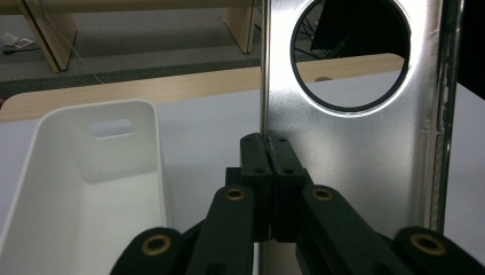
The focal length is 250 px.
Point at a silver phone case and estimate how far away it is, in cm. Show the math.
Location: (373, 149)
Edges: (262, 114), (452, 118)
Apparent span = √((452 − 262)² + (118 − 114)²) = 190 px
Physical span ≈ 7.3 cm
Distance = focal length × physical span ÷ apparent span = 250 × 7.3 ÷ 190 = 9.6 cm
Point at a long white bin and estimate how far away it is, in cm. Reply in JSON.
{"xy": [89, 199], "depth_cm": 26.4}
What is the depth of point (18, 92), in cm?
136.2
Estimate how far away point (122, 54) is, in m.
1.715
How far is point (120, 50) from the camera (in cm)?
174.3
